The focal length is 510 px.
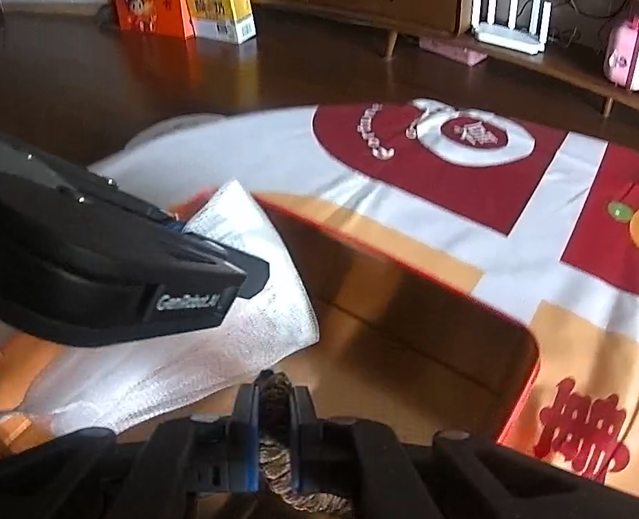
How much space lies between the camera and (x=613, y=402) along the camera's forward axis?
0.757 ft

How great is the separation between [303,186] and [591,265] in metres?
0.210

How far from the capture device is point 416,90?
5.137 ft

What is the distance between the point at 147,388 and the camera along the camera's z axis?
17.9 cm

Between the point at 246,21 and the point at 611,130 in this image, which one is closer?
the point at 611,130

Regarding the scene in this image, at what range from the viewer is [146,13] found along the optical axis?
2.022 metres

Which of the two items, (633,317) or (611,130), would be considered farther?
(611,130)

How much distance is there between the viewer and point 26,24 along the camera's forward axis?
8.497ft

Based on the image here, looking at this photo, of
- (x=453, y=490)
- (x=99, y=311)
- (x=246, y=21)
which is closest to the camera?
(x=453, y=490)

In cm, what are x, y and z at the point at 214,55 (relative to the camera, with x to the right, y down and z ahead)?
(-39.7, -79.7, 184.6)

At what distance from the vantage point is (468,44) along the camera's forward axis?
1.521m

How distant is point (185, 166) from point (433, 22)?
142.4 centimetres

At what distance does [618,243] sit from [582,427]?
161mm

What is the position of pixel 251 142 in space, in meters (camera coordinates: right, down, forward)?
(-0.056, -0.098, 0.416)

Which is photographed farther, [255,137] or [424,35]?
[424,35]

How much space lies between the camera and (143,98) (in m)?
1.616

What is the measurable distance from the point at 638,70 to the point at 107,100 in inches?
68.43

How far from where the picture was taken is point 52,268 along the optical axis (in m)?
0.088

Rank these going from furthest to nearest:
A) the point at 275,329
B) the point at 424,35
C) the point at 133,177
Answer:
the point at 424,35 → the point at 133,177 → the point at 275,329

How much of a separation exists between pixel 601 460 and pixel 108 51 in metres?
2.319

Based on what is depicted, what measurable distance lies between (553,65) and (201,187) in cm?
145.4

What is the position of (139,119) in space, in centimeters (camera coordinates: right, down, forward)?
(-56.8, -45.3, 152.2)

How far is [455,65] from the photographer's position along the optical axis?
1.700 m
